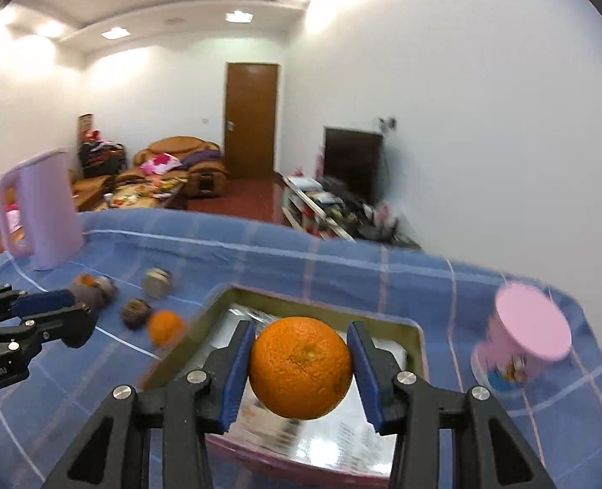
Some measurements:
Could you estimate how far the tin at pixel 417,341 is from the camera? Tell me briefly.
The camera is 0.213 m from the tin at pixel 417,341.
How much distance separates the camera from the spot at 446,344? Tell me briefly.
Around 0.251 m.
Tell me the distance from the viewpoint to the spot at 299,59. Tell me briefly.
Around 2.950 m.
